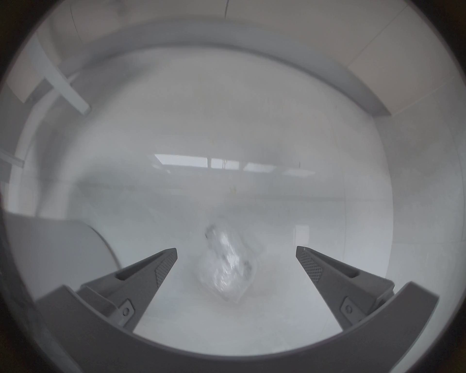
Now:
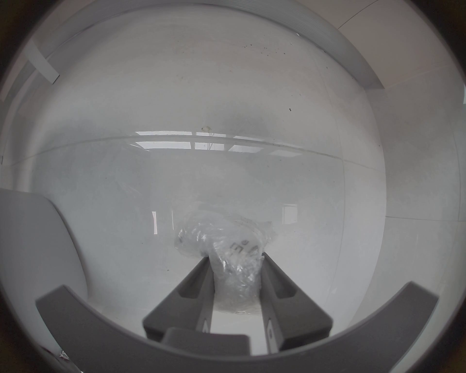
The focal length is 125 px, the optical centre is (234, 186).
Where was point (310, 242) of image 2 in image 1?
hidden
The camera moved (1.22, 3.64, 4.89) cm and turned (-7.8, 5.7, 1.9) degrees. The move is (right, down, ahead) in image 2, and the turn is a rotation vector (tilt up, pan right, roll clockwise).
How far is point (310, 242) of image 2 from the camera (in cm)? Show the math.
Match in image 1: hidden, so can't triangulate
Depth by eye: about 16.9 cm
